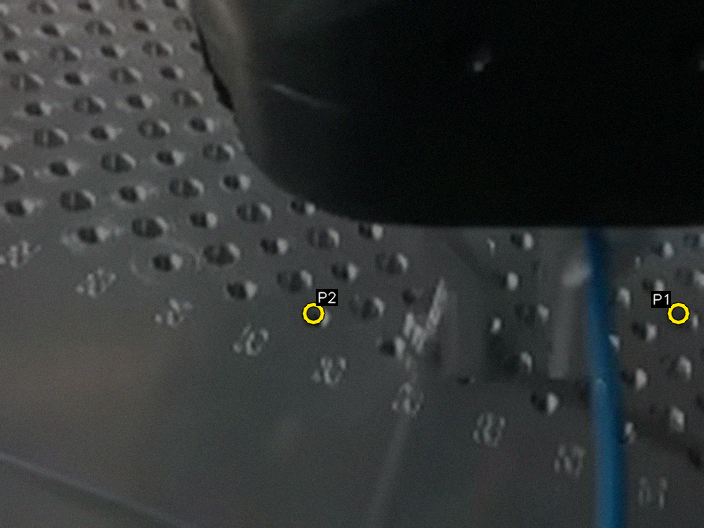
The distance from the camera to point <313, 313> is 10.1 inches.
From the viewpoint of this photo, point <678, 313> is 11.0 inches away.
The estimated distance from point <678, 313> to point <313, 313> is 4.1 inches.
